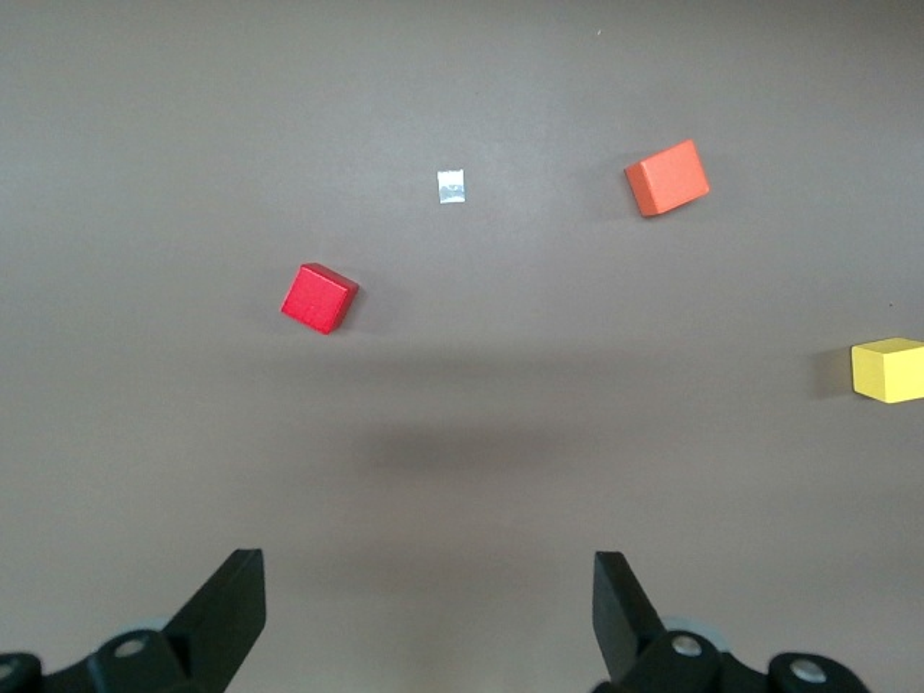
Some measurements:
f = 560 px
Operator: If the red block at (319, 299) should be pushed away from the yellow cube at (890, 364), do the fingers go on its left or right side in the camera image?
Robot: Right.
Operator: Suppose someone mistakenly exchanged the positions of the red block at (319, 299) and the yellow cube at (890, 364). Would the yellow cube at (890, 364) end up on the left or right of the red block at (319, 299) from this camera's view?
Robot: Left.
